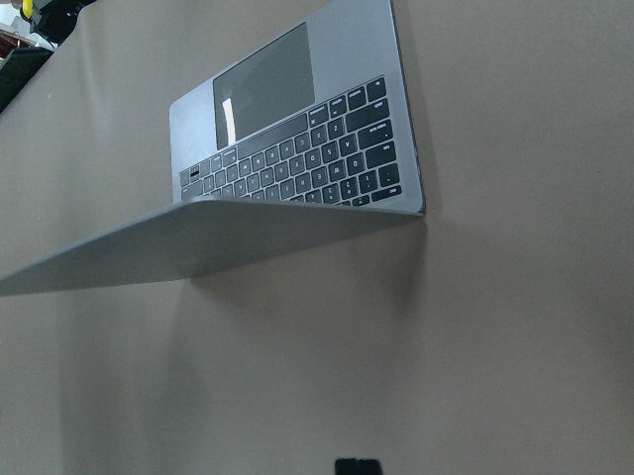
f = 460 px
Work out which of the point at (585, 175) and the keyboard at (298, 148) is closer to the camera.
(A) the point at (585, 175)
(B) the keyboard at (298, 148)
(A)
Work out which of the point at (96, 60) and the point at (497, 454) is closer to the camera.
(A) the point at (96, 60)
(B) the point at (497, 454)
(B)
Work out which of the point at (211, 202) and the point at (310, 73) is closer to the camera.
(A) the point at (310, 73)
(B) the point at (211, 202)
(B)
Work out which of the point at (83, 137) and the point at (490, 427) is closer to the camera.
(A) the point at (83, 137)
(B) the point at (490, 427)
(B)
